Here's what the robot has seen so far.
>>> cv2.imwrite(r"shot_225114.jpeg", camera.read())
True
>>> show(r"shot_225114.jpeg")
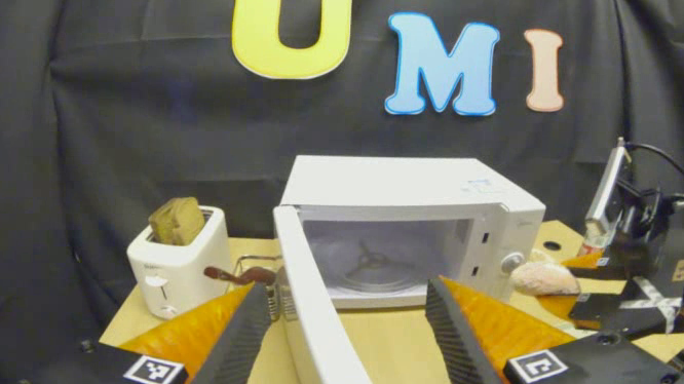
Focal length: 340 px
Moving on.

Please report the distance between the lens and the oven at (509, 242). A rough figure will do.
around 51 centimetres
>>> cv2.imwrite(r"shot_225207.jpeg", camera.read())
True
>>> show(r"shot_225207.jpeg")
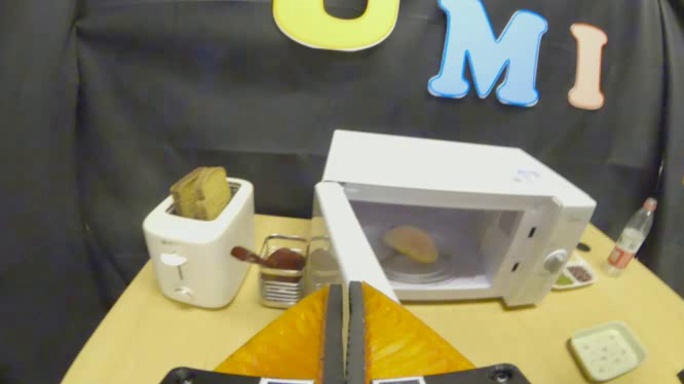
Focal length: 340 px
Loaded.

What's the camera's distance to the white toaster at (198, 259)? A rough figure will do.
around 42 centimetres
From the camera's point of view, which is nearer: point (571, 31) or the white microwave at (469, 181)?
the white microwave at (469, 181)
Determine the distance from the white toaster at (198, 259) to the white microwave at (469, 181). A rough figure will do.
around 41 centimetres
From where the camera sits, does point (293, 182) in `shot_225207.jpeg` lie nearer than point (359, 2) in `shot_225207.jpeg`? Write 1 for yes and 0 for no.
0
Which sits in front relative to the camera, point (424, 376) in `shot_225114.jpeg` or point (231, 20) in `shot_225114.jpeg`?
point (424, 376) in `shot_225114.jpeg`
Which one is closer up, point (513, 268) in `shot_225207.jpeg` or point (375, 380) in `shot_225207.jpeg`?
point (375, 380) in `shot_225207.jpeg`
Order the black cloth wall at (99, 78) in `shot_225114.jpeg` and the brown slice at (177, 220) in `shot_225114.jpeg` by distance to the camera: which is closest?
the brown slice
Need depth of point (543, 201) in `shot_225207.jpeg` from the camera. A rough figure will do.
around 44 centimetres
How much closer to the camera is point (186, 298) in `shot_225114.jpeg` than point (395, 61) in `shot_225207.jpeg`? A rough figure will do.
25 centimetres
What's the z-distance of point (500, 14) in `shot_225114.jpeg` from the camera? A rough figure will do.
around 79 centimetres
